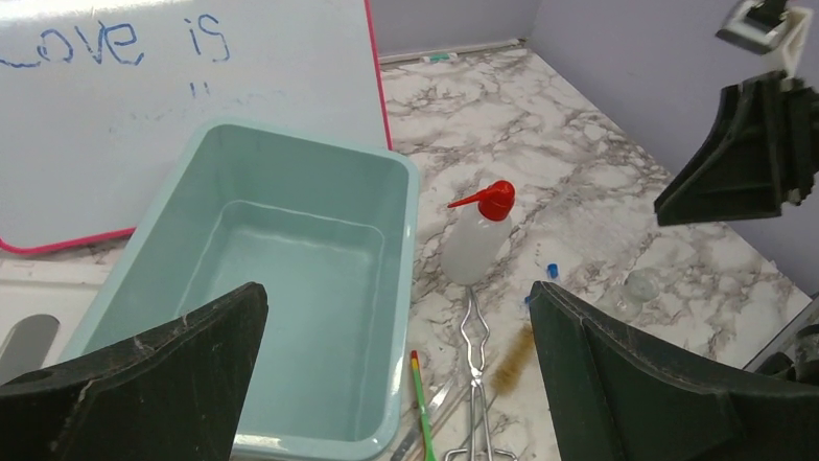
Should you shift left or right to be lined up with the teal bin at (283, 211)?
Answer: Left.
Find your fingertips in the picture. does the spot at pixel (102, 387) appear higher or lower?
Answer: Lower.
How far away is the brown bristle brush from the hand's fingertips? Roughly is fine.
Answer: Around 15in.
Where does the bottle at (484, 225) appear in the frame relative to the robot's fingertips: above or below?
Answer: Above.
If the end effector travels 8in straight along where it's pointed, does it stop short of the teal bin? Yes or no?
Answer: Yes.
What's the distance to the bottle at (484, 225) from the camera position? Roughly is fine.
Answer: Around 19in.
